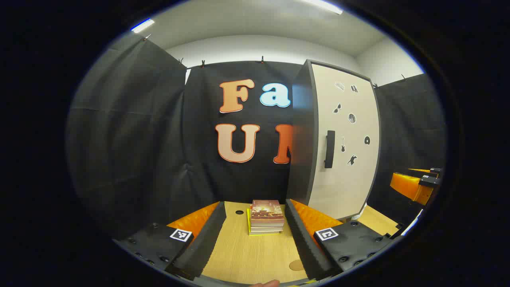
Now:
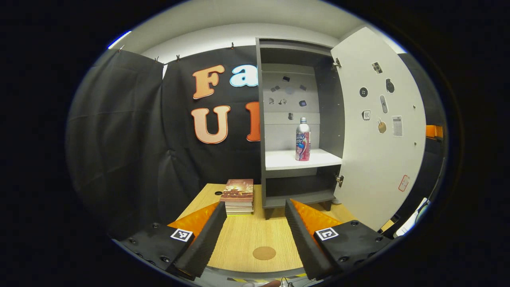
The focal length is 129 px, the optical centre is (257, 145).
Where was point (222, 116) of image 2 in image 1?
[250, 135]
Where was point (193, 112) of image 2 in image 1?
[217, 127]
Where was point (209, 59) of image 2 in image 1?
[238, 71]
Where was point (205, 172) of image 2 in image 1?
[223, 190]
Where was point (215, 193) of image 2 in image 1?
[235, 212]
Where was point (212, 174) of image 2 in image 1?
[231, 193]
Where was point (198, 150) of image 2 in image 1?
[217, 167]
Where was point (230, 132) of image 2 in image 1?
[257, 153]
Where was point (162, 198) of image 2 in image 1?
[174, 213]
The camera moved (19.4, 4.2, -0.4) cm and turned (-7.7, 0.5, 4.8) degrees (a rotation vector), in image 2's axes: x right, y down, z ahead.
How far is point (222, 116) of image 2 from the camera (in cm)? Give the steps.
In image 1: (250, 135)
Lens distortion: too large to triangulate
Depth ~ 94.8 cm
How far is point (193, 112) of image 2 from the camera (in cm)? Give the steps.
In image 1: (217, 127)
Lens distortion: too large to triangulate
Depth ~ 94.8 cm
